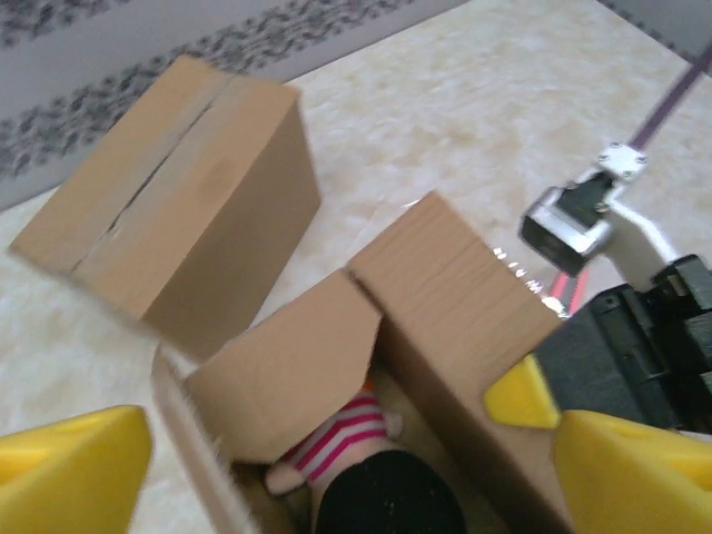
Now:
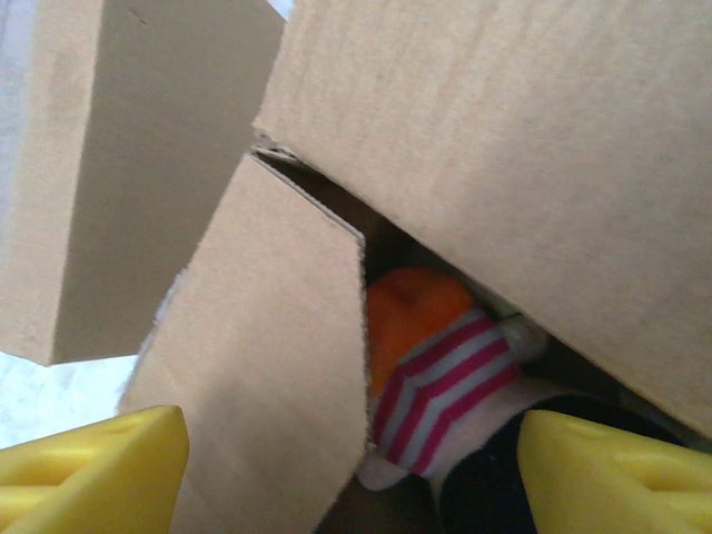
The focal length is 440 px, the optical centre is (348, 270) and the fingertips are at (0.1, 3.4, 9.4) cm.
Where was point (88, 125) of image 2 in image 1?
[222, 206]
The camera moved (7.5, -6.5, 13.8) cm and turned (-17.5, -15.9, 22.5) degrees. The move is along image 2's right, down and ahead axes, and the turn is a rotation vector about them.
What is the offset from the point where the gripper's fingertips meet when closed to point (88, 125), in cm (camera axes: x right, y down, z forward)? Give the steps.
In image 1: (222, 206)
Lens distortion: small
With the camera's turn undone = (222, 206) rotated by (17.5, 15.9, -22.5) degrees = (298, 101)
Parallax in x = 298 - 88 = 210 px
Pixels from centre = 298 - 348 = -50 px
Depth = (focal length * move right - pixels from centre * move ahead) / parallax = (440 * 7.5 - (-50) * 13.8) / 210 = (3300 - (-690)) / 210 = 3990 / 210 = 19.0 cm
Right of the camera ≈ -11.4 cm
Down from the camera ≈ -6.4 cm
Offset = (right, down, depth) - fingertips = (-11.4, -6.4, 19.0) - (0.1, 3.4, 9.4) = (-11.5, -9.8, 9.6) cm
Is that point where the fingertips would close? no
